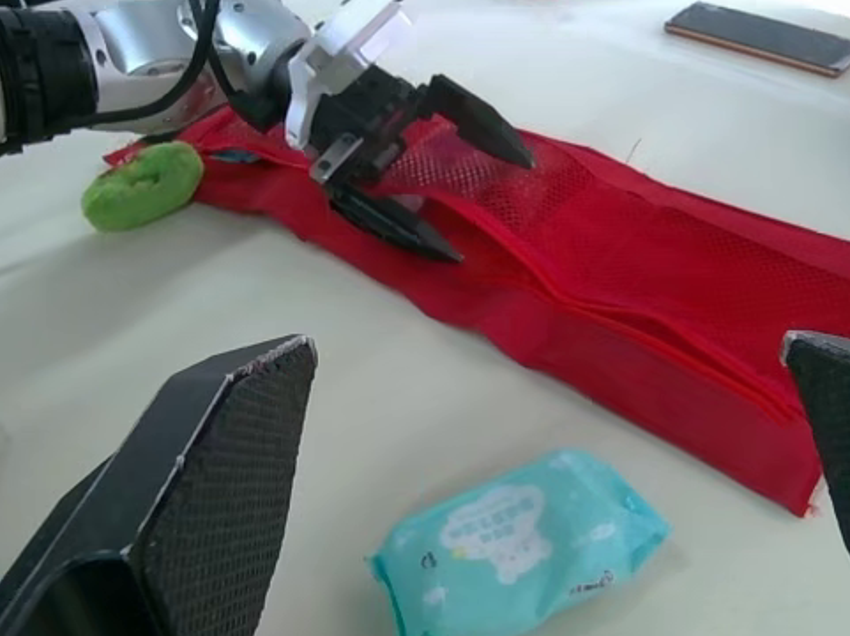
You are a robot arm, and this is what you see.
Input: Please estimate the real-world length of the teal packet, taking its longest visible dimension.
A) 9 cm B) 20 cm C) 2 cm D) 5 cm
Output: A
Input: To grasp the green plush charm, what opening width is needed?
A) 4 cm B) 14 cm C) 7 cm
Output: A
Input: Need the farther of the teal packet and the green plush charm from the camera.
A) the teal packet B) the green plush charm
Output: B
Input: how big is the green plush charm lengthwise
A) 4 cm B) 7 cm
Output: B
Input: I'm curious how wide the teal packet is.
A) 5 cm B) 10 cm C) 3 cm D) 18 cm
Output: A
